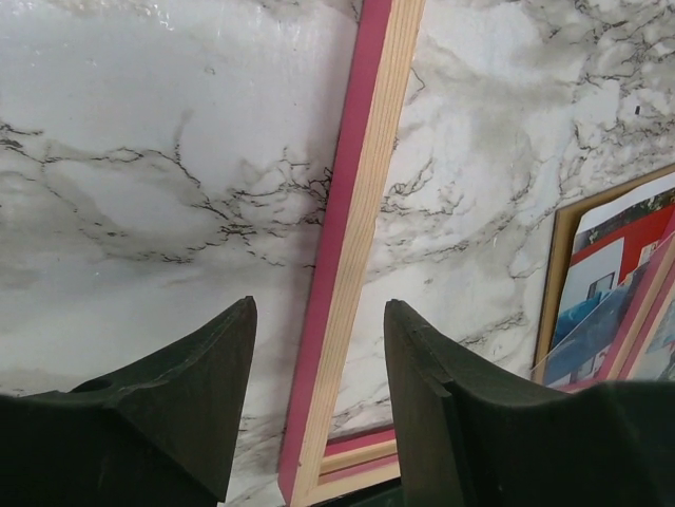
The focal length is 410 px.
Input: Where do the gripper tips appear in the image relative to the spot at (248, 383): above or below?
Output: above
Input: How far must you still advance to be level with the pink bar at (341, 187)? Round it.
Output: approx. 5 cm
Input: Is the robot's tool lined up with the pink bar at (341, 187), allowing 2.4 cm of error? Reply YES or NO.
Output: YES
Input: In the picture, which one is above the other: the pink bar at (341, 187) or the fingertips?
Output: the pink bar at (341, 187)
